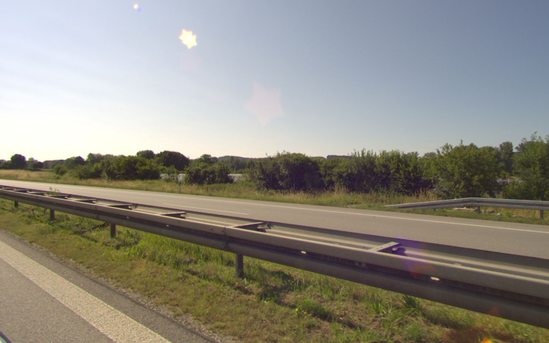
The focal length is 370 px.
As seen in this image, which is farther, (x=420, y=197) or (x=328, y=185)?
(x=328, y=185)

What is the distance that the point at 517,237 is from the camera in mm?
8940

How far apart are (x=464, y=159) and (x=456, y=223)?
11816 millimetres

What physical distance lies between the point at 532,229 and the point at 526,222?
6.53 feet

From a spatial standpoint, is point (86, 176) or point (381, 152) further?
point (86, 176)

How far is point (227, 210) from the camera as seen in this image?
49.1 ft

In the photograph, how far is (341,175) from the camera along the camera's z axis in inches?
1180

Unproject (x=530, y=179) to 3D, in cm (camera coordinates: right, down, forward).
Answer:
(1508, 49, 2089)

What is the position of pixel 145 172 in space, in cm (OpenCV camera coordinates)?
(-1851, 8, 5344)

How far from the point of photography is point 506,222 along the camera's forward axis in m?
12.8

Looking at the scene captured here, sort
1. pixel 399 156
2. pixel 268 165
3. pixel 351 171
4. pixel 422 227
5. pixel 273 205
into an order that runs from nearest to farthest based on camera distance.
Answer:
1. pixel 422 227
2. pixel 273 205
3. pixel 399 156
4. pixel 351 171
5. pixel 268 165

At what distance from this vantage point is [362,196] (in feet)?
85.2

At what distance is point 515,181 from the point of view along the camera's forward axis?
934 inches

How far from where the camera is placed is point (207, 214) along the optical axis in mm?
13126

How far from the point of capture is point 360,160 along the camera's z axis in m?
29.0

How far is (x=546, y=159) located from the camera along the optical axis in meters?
20.0

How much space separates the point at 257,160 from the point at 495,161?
70.7 ft

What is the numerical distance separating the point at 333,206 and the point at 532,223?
8.27m

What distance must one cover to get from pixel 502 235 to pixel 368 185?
19.0 m

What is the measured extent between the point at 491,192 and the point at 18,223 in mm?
23786

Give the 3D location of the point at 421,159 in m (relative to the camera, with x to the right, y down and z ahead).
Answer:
(11.02, -0.92, 27.00)

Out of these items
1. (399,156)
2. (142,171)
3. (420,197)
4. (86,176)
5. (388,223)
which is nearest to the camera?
(388,223)

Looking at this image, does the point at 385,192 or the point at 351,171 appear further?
the point at 351,171
